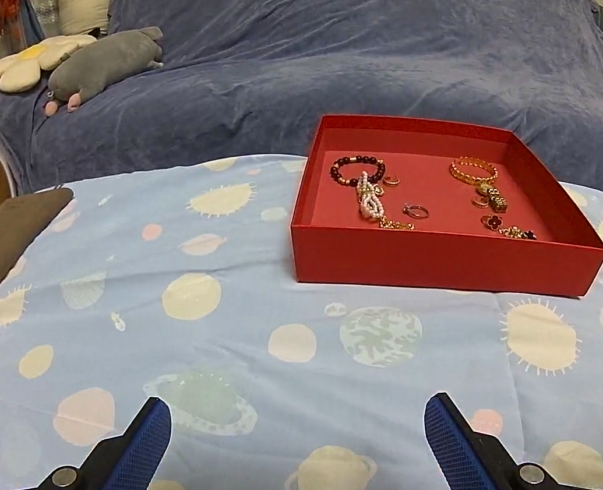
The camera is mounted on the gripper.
the surface at (361, 64)–the surface at (180, 358) distance = 35.0 inches
measured depth of the surface at (180, 358) = 8.3 inches
measured depth of the surface at (518, 243) = 8.3 inches
lens-to-surface at (361, 64) distance = 34.1 inches
depth to the surface at (341, 30) = 39.4 inches
